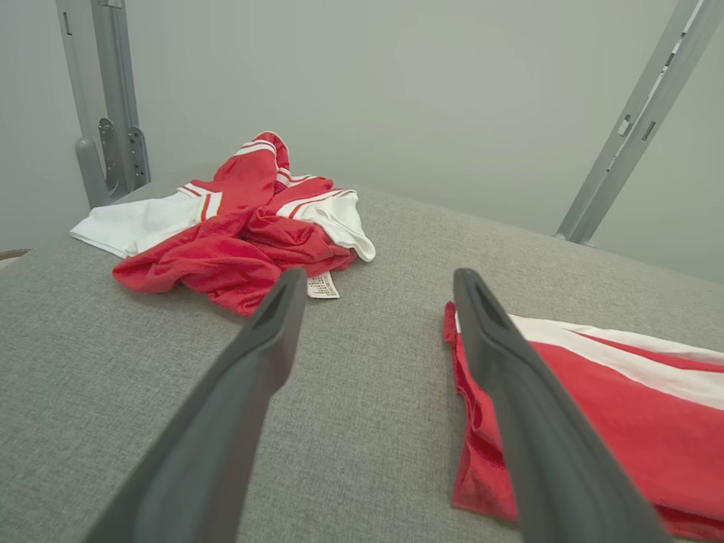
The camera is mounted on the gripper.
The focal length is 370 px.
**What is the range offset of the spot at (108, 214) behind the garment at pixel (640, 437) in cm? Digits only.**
12.0

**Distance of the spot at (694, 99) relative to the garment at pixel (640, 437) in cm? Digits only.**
70.3

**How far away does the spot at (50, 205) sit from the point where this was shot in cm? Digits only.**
64.9

